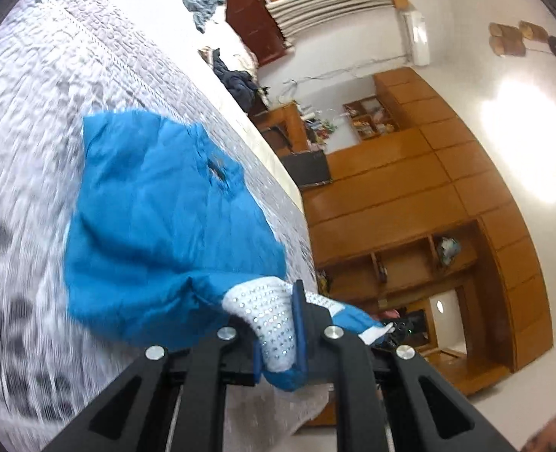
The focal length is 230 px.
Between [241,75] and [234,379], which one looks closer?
[234,379]

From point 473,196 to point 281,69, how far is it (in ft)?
8.57

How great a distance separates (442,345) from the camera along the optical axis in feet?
8.29

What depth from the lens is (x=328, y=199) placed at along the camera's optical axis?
2122 millimetres

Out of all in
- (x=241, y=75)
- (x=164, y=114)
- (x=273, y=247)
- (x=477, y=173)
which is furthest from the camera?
(x=477, y=173)

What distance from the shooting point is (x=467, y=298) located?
1.62 metres

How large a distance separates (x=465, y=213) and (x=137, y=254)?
2138 millimetres

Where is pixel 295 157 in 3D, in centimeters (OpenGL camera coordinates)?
(17.3, 69.2, -230.5)

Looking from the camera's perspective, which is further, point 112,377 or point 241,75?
point 241,75

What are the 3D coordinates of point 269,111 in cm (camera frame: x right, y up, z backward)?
(-11.9, 160.2, -299.7)

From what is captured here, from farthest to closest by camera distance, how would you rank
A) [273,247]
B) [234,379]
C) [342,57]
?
[342,57]
[273,247]
[234,379]

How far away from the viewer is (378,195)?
75.74 inches

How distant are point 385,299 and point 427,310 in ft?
6.15

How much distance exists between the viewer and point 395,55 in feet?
7.52

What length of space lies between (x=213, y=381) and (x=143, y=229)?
20.4 cm

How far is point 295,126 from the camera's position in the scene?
271.2 cm

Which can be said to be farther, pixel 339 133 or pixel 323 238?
pixel 339 133

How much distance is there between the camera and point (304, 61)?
96.49 inches

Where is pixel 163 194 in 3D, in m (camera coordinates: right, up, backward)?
(-0.142, 0.039, -0.265)

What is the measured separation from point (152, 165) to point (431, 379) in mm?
318

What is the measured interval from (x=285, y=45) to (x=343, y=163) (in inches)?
63.38

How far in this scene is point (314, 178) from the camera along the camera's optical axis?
217.7 centimetres

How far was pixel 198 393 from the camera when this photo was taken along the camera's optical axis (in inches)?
1.90
